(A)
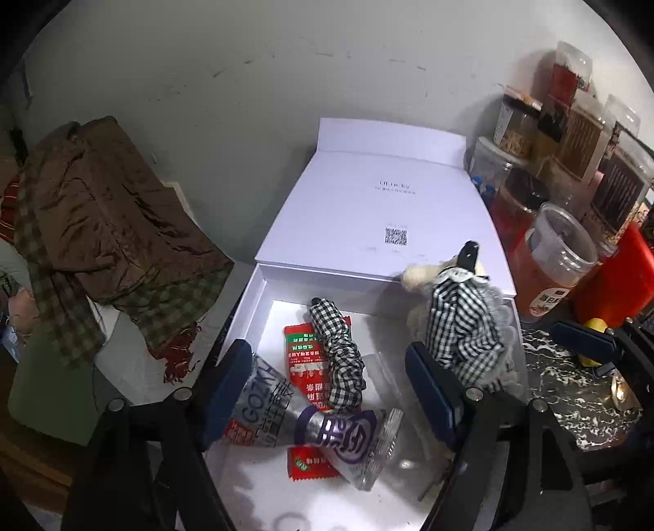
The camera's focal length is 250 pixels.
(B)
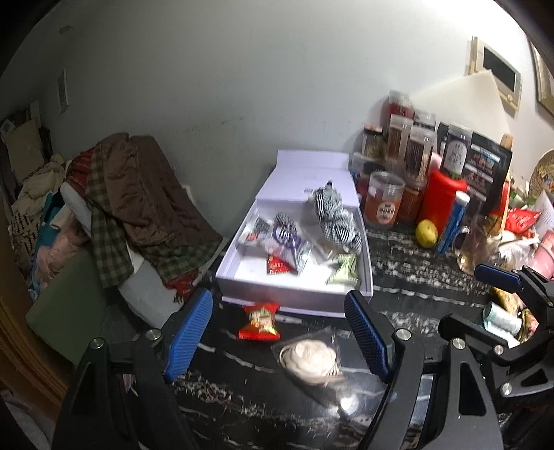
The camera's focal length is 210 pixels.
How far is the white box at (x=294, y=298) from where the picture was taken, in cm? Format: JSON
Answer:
{"answer_cm": 28.6}
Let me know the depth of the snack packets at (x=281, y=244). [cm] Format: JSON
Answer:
{"answer_cm": 35.9}
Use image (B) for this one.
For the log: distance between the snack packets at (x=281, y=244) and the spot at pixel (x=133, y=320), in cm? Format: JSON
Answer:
{"answer_cm": 103.4}
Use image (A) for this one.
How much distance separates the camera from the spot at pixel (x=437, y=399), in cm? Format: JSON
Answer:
{"answer_cm": 7.5}
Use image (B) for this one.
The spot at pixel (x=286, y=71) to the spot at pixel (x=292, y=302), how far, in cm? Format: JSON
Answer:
{"answer_cm": 61.1}
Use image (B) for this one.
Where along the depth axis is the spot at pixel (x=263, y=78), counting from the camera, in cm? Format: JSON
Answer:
{"answer_cm": 52.3}
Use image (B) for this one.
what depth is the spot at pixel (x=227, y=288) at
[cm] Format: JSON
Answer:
{"answer_cm": 30.6}
